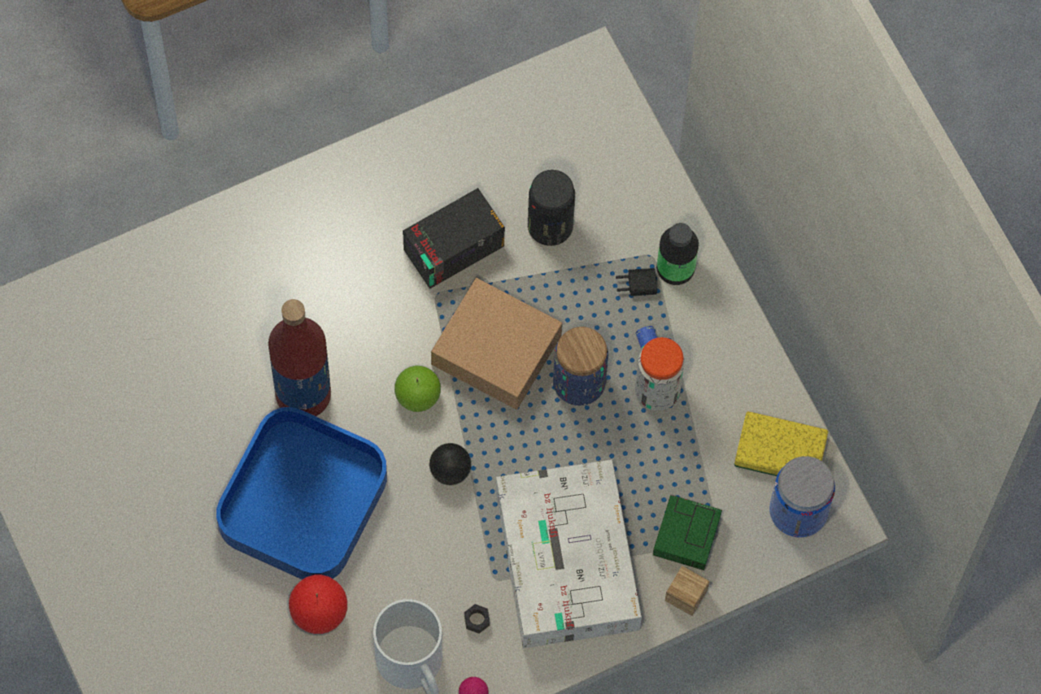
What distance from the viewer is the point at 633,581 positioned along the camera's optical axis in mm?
4561

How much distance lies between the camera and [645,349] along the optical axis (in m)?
4.608

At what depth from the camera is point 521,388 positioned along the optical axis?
4668 mm

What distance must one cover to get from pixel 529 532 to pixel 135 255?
2.253 ft

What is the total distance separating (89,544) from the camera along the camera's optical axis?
463.2cm

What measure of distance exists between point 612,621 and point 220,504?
1.783 ft

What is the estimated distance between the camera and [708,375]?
4734 mm

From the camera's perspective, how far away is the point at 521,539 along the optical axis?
458.1 cm

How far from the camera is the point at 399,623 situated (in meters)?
4.576

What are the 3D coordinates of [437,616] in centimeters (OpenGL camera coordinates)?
(-10.8, -34.8, -448.4)

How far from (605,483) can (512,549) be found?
154mm

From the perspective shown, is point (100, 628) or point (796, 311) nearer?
point (100, 628)

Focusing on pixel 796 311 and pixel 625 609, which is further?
pixel 796 311

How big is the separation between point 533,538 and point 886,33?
81.4 cm

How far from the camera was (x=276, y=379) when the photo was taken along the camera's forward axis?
4601 millimetres

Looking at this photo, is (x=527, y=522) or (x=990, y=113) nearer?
(x=527, y=522)

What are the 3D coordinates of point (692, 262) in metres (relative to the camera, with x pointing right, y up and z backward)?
(0.234, 0.114, -4.727)

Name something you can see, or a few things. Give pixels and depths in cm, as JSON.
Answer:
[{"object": "box", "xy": [687, 532], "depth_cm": 461.9}]
